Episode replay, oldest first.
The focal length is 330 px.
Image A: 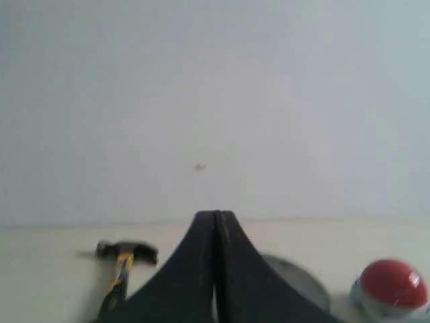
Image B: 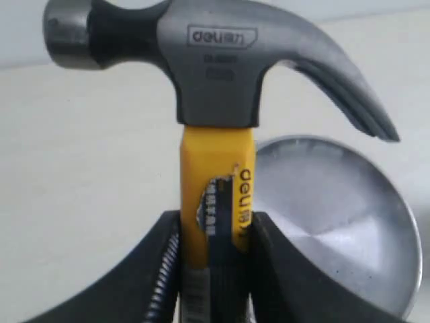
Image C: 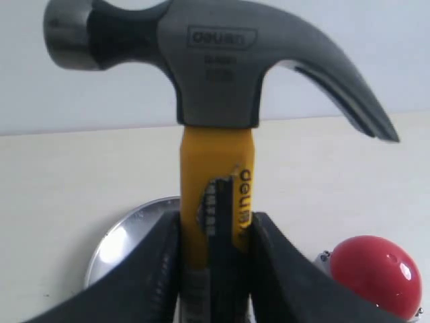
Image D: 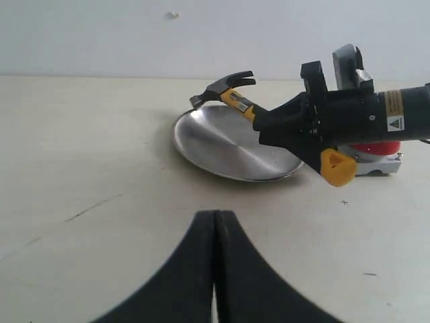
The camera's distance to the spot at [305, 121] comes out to 34.4 centimetres.
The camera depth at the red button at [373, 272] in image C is 32.4 centimetres.
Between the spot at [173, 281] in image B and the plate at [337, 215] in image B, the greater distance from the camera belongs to the plate at [337, 215] in image B.
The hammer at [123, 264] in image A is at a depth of 50.7 centimetres.
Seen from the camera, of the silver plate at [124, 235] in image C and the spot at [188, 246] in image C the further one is the silver plate at [124, 235] in image C.
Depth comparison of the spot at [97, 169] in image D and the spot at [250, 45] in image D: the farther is the spot at [250, 45] in image D.
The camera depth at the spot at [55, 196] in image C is 40.1 centimetres.
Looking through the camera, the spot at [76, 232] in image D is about 33.2 centimetres away.
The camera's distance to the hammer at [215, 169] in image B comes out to 9.6 centimetres.
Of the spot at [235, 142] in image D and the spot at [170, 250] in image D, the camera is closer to the spot at [170, 250] in image D.
